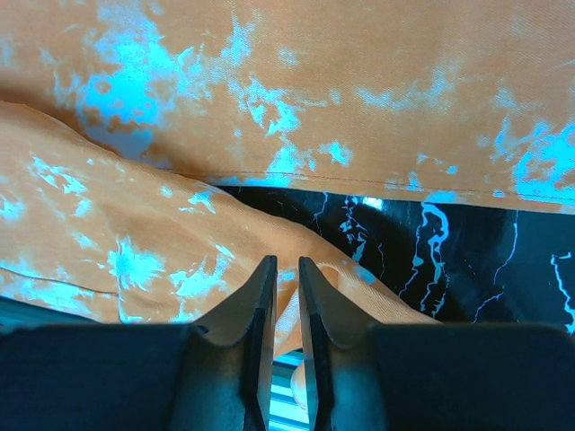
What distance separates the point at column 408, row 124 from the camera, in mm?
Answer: 198 millimeters.
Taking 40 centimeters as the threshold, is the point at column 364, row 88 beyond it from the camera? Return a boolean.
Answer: False
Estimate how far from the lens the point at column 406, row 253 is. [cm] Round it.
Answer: 24 centimeters.
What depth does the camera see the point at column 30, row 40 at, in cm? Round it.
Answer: 24 centimeters.
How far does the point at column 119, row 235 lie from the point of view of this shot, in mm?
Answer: 268 millimeters.
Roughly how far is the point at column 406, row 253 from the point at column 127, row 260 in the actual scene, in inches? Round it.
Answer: 8 inches.
